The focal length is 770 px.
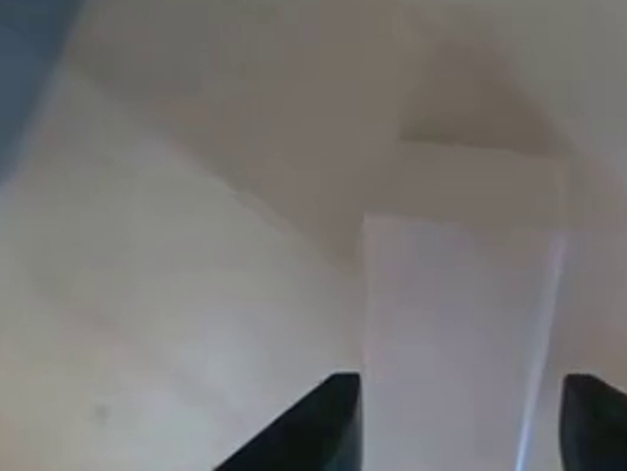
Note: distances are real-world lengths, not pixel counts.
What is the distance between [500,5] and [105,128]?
0.078 meters

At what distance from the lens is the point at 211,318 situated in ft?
0.548

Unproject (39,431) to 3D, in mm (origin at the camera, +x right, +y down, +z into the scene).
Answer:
(-68, 50, 198)

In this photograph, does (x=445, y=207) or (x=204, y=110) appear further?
(x=204, y=110)

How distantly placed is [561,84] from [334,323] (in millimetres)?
66

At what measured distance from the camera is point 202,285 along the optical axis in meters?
0.164

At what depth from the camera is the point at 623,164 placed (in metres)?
0.127

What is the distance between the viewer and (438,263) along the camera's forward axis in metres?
0.116

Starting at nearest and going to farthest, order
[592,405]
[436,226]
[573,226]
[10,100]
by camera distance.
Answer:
[592,405]
[436,226]
[573,226]
[10,100]

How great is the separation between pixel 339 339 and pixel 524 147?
0.057 metres

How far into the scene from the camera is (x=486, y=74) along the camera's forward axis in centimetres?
12.8

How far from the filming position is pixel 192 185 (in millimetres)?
153

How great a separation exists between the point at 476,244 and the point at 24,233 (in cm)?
10.3

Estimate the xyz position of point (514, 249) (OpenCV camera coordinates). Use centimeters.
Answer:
(3.1, 0.2, 11.3)

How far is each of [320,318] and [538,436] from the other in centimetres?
5.2

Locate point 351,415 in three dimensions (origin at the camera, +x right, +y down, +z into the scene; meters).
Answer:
(0.005, 0.021, 0.089)

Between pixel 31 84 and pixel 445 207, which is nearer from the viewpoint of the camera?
pixel 445 207

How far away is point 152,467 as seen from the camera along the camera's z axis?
19.3cm

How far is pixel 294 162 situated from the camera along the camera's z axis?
145 mm

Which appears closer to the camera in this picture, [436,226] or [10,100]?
[436,226]

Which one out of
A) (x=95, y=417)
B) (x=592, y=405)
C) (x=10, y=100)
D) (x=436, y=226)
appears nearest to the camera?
(x=592, y=405)

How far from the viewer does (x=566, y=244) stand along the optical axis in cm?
13.6
